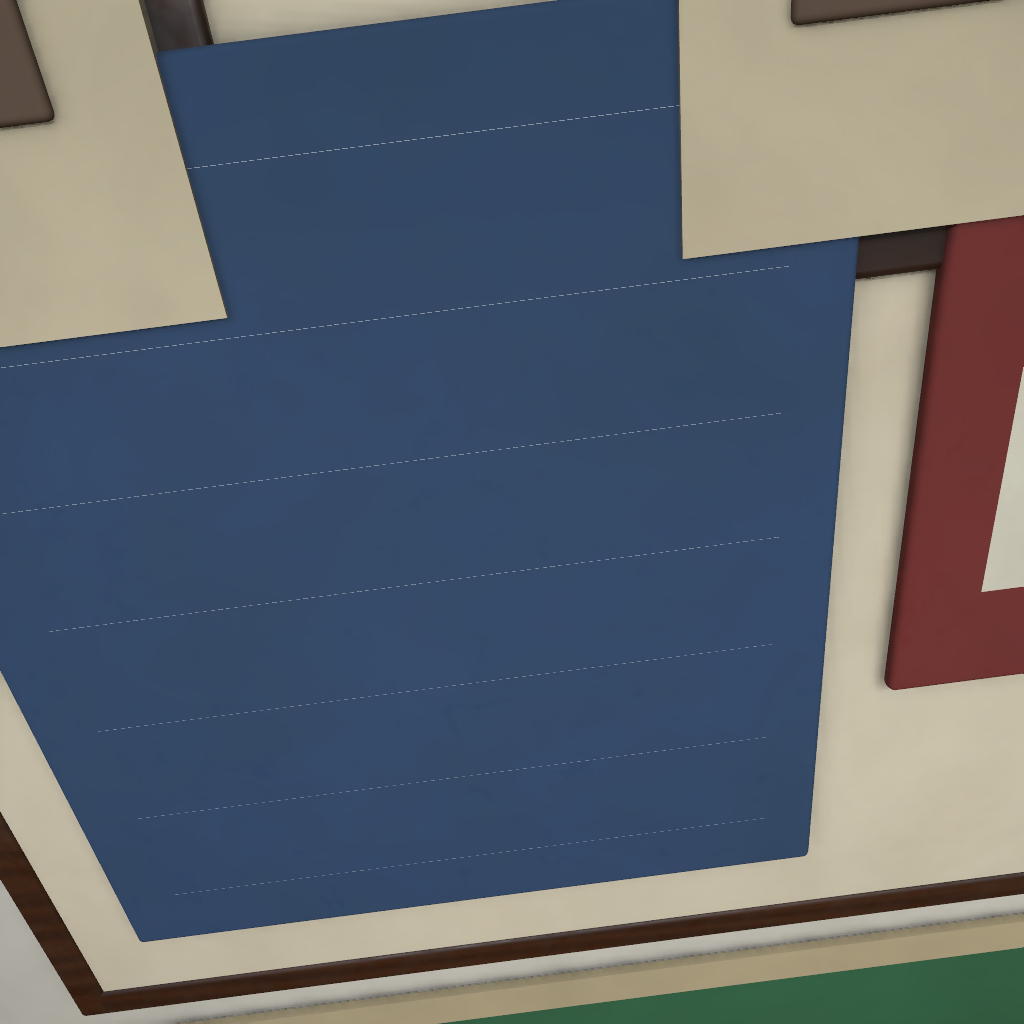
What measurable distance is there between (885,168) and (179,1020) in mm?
1819

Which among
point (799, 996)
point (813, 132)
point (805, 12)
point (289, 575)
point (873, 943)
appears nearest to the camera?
point (805, 12)

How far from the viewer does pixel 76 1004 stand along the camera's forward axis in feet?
4.220

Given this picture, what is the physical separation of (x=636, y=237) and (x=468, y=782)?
2.616 ft

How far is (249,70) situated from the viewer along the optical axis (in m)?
0.693

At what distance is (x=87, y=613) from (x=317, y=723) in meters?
0.335

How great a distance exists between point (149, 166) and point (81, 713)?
28.45 inches

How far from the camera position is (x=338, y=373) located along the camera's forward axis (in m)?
0.819

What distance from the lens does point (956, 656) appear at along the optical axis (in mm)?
1039

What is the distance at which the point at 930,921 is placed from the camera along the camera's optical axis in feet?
4.585

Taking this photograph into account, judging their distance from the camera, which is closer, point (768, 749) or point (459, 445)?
point (459, 445)

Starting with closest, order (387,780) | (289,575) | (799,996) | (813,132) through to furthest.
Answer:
(813,132)
(289,575)
(387,780)
(799,996)

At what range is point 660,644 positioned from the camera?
1002 mm

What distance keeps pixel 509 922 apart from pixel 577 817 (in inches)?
11.60

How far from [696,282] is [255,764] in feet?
2.915

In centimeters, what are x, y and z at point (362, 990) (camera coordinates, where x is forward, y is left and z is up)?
(139.0, 28.9, -92.5)

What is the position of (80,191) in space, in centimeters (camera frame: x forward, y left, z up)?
(72.4, 43.4, 32.2)

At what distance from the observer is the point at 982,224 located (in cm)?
79.0

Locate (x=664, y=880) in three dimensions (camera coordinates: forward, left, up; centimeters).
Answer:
(124.1, -26.3, -63.6)

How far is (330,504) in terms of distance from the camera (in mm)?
886

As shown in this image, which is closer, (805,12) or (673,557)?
(805,12)

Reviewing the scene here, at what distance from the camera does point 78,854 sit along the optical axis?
114.0 cm

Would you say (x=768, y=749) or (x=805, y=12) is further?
(x=768, y=749)
